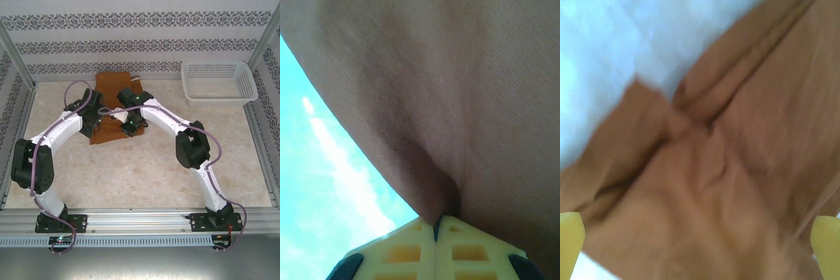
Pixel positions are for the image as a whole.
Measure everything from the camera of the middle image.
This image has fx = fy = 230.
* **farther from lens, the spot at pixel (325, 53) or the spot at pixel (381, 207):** spot at pixel (381, 207)
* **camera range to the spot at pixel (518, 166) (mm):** 121
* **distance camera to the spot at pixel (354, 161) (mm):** 164
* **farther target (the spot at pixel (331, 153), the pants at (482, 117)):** spot at pixel (331, 153)
